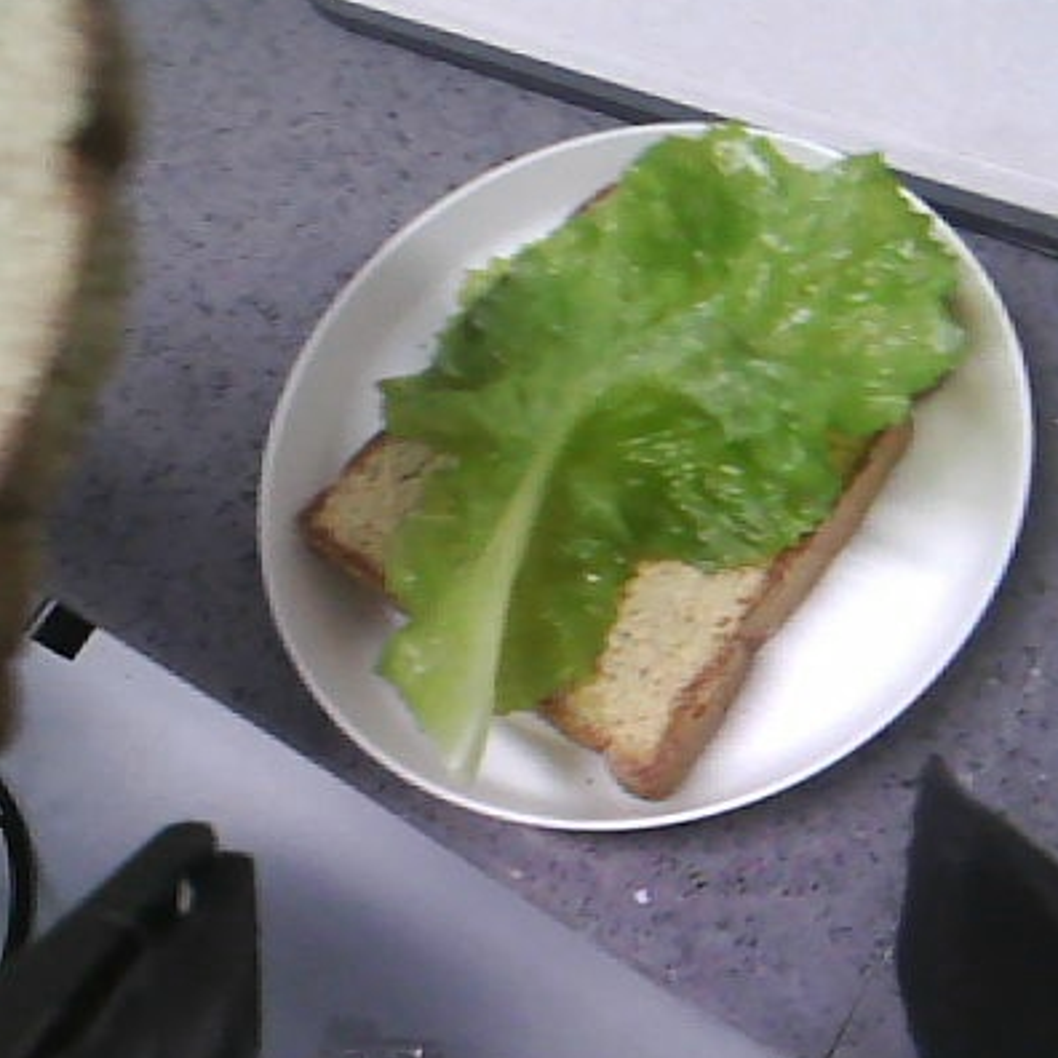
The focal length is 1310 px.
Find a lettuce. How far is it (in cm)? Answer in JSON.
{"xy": [639, 391], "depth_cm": 28.3}
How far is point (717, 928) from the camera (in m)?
0.277
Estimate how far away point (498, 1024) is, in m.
1.206
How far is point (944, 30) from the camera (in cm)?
34.8
